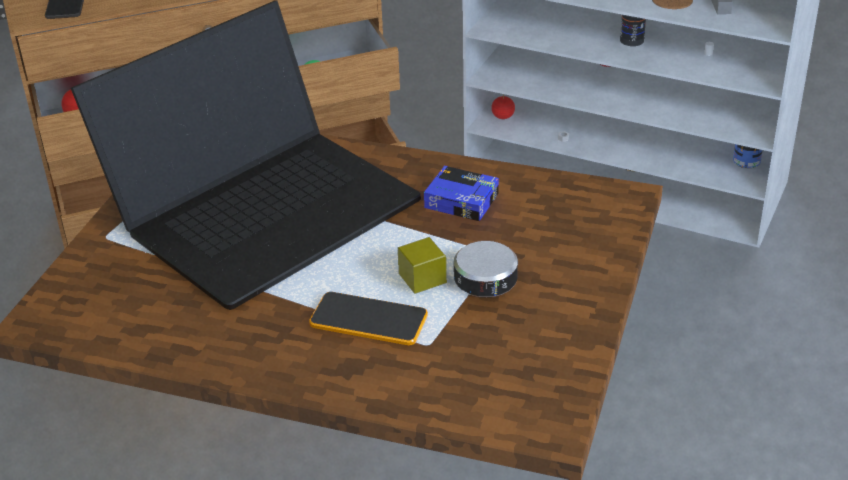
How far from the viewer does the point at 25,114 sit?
11.904ft

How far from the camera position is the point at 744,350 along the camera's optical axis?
108.84 inches

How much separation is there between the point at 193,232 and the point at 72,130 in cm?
106.3

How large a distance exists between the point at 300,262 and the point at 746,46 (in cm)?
163.2

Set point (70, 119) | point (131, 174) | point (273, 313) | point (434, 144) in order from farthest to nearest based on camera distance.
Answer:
point (434, 144) > point (70, 119) > point (131, 174) > point (273, 313)

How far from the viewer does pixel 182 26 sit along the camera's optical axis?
284.3 centimetres

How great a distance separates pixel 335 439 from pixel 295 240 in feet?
3.003

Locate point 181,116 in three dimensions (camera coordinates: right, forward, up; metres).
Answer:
(-0.348, 1.827, 0.177)

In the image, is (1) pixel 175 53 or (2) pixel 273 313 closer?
(2) pixel 273 313

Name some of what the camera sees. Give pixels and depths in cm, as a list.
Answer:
- box (461,193): 181.7 cm
- cube (422,265): 166.3 cm

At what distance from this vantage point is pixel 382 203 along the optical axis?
1.832 m

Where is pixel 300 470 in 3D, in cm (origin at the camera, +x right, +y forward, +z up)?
(-24.5, 252.4, -45.7)

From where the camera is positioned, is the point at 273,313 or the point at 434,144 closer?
the point at 273,313

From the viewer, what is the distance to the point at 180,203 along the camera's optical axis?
1.844 metres

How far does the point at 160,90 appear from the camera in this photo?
1801 millimetres

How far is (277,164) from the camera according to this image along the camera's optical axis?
6.297 ft

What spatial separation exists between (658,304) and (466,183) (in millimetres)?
1180

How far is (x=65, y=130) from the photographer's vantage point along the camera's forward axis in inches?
107.44
